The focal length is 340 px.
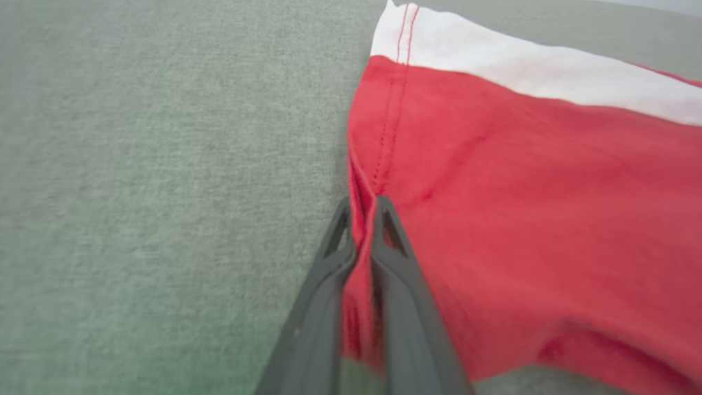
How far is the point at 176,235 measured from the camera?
113mm

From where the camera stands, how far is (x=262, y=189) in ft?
0.412

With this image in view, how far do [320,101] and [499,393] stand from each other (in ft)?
0.431

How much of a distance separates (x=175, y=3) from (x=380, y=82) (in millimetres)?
134

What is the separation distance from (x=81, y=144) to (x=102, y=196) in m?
0.028

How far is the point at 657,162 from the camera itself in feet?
0.488

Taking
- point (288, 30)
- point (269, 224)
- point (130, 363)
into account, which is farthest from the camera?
point (288, 30)

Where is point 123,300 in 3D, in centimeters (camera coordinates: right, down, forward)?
(-6.8, 3.1, 10.0)

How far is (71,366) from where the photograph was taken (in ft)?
0.295

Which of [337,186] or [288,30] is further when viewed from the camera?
[288,30]

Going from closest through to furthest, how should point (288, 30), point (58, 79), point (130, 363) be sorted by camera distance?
point (130, 363) → point (58, 79) → point (288, 30)

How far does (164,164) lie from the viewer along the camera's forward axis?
127 mm

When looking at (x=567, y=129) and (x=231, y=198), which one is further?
(x=567, y=129)

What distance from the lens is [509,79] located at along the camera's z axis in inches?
7.02

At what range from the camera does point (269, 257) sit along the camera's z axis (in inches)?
4.41

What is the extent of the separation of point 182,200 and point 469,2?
9.82 inches

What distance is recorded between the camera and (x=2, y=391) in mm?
85

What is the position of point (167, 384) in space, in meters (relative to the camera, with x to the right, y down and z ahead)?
(-0.050, 0.051, 0.091)

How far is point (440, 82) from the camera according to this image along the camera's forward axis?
17.2cm

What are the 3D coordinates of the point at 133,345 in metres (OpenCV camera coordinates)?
(-0.061, 0.042, 0.094)

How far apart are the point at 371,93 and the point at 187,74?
0.086 meters

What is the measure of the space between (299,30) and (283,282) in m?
0.146

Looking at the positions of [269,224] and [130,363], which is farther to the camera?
[269,224]
